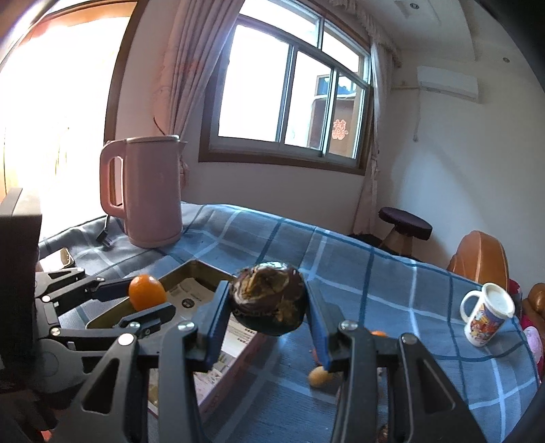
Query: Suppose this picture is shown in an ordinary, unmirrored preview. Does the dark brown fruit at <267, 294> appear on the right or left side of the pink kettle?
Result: Right
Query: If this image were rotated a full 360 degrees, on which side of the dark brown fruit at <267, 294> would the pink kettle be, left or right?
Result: Left
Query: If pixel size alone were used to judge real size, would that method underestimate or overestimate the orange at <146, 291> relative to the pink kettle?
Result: Overestimate
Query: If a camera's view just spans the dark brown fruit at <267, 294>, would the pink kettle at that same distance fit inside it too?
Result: No
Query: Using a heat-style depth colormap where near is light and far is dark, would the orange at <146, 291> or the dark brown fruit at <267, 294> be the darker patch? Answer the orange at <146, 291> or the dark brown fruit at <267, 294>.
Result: The orange
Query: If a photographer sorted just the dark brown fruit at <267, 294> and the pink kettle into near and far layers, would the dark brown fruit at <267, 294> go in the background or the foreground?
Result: The foreground
